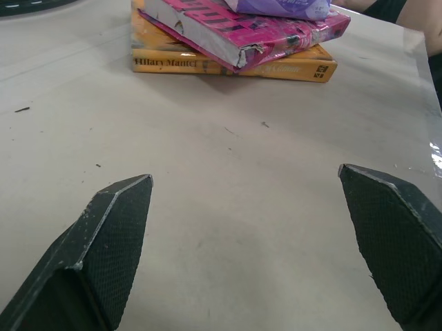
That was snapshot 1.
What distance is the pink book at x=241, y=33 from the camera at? ~255mm
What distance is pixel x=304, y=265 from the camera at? ~147mm
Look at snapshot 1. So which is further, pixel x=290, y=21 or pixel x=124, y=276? pixel x=290, y=21
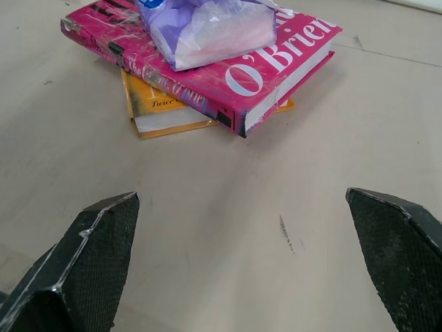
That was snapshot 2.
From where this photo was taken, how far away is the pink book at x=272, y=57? ~241mm
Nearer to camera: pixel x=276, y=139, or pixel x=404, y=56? pixel x=276, y=139
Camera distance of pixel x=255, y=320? ~164mm
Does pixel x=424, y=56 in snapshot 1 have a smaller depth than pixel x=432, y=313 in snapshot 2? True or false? false
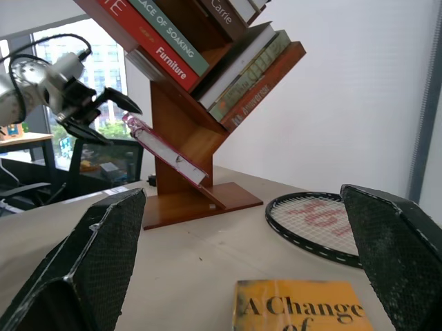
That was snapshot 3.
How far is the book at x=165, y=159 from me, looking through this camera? ~496mm
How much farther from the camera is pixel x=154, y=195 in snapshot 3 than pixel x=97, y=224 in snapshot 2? 658mm
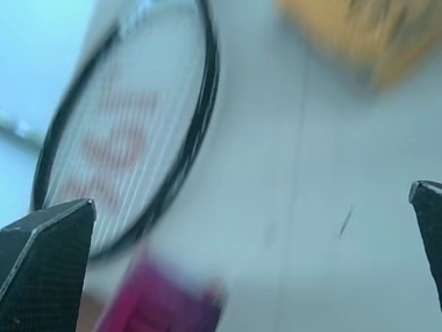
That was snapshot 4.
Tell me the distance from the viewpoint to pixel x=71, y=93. ~603mm
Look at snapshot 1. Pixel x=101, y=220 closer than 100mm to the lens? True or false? true
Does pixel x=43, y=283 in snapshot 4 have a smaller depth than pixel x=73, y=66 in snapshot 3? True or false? true
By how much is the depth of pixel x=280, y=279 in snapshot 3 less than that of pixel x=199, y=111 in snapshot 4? 81mm
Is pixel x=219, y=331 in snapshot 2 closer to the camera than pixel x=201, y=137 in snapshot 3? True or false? true
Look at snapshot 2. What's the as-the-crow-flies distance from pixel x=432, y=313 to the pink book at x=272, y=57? ~217mm
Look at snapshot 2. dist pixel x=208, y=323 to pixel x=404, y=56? ~358mm
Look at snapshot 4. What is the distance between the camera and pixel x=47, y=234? ~76mm
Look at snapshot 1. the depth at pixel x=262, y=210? ~170mm
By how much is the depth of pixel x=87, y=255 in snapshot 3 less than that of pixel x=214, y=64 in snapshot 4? 406mm
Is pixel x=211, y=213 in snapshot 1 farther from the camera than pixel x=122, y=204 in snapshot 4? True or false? false
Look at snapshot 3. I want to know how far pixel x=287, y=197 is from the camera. ~662mm
